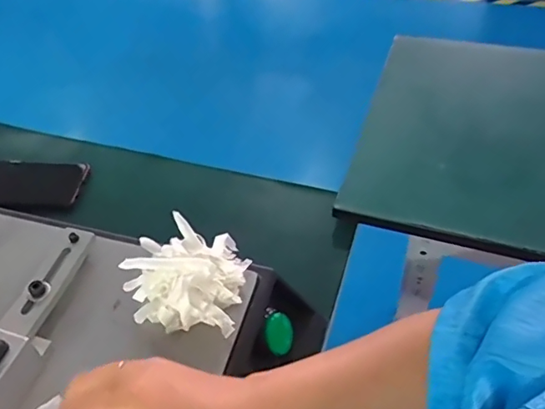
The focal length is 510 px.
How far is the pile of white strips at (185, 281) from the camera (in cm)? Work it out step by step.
Endpoints: (119, 264), (251, 263)
Real size ≈ 11.3 cm
Apparent size = √((251 − 119)² + (264 − 263)²) = 132 px
Distance from the camera = focal length × real size / apparent size = 510 × 11.3 / 132 = 43.7 cm
